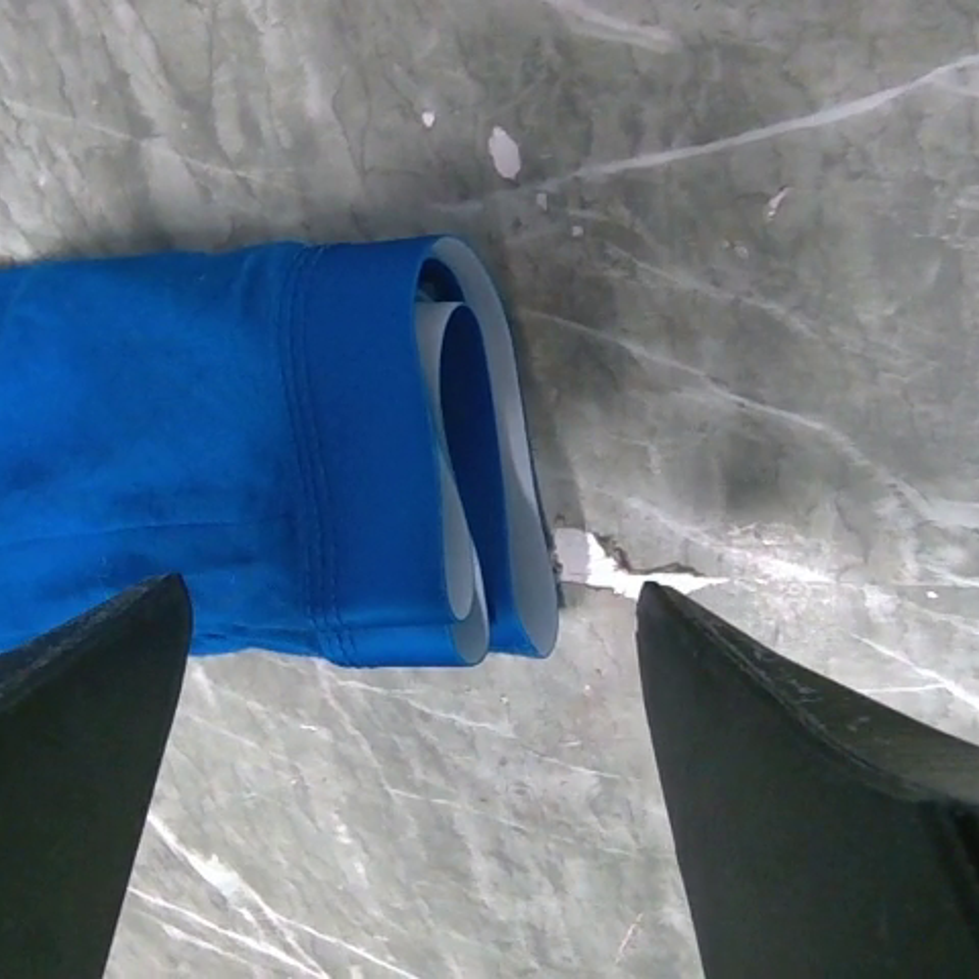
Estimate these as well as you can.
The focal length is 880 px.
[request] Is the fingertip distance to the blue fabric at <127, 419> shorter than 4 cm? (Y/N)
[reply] N
